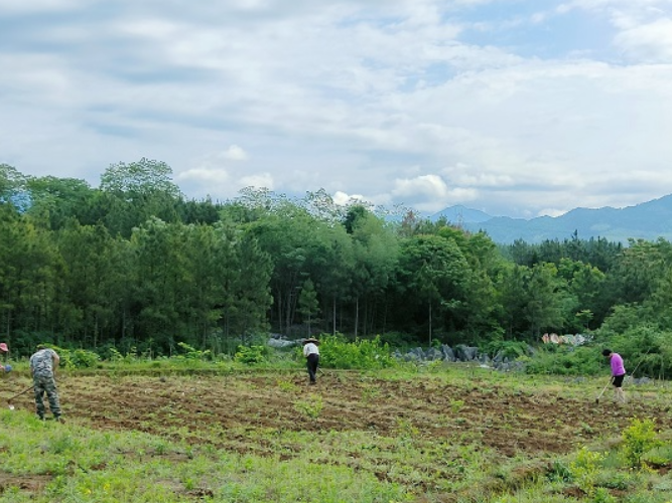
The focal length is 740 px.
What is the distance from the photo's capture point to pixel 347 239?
50.1 m

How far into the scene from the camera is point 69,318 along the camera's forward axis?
33011mm

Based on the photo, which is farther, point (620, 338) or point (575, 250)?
point (575, 250)

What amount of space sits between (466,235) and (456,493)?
54.9 meters

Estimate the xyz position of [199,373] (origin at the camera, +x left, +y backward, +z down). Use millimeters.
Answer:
(4777, -25846, 4300)

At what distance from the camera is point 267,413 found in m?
16.3

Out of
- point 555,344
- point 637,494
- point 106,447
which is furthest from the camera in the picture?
point 555,344

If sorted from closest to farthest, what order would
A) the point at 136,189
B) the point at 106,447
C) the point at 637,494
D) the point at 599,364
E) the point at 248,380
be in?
1. the point at 637,494
2. the point at 106,447
3. the point at 248,380
4. the point at 599,364
5. the point at 136,189

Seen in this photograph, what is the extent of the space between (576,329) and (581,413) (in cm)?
3563

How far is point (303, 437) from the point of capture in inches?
536

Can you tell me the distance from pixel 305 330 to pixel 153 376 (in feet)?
86.0

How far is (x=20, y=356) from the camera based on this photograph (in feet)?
103

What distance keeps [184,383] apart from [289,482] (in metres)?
13.3

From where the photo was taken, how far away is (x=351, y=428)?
14949mm

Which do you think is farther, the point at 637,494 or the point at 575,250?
the point at 575,250

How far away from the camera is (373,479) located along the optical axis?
399 inches

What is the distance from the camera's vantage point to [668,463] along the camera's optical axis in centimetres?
1113

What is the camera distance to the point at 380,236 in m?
52.7

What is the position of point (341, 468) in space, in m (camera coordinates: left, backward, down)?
(-0.07, -10.76, 3.17)

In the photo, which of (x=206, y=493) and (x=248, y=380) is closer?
(x=206, y=493)

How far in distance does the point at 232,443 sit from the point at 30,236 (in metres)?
23.7

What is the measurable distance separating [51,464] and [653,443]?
869cm

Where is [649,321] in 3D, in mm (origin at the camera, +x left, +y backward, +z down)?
(-15499, -36619, 3465)
